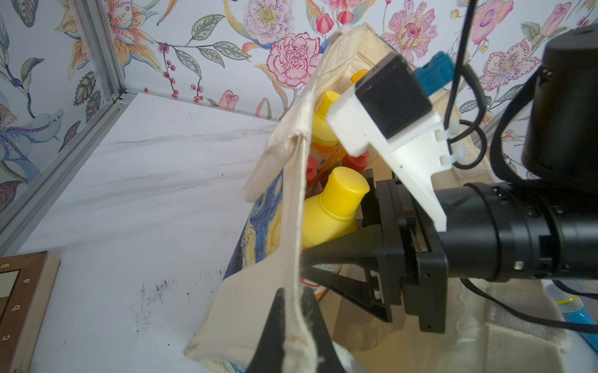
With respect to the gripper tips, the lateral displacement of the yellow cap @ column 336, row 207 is 3 centimetres to the right.
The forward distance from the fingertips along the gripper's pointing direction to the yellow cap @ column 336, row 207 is 6 centimetres.
